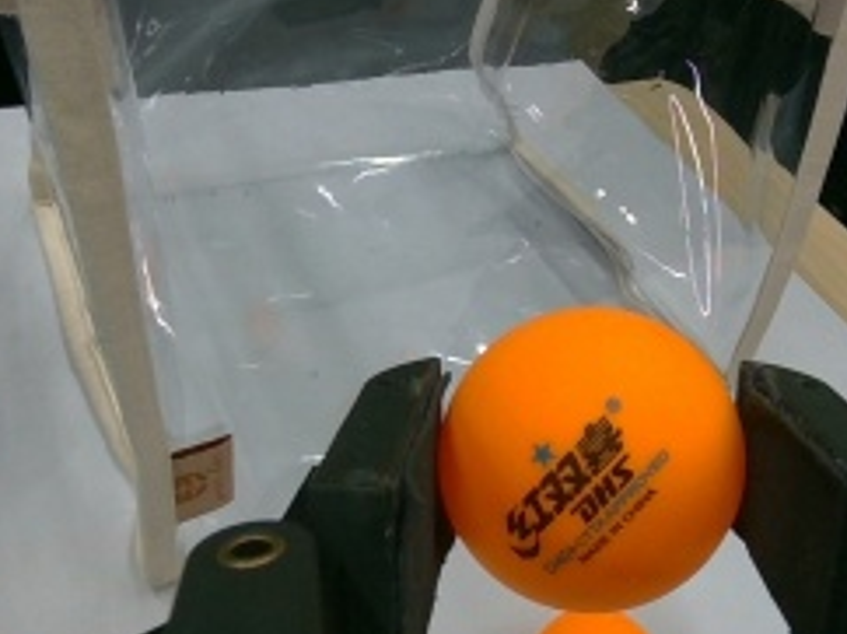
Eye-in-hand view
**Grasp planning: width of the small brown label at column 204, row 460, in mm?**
15 millimeters

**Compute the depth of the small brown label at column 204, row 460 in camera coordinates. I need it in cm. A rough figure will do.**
21 centimeters

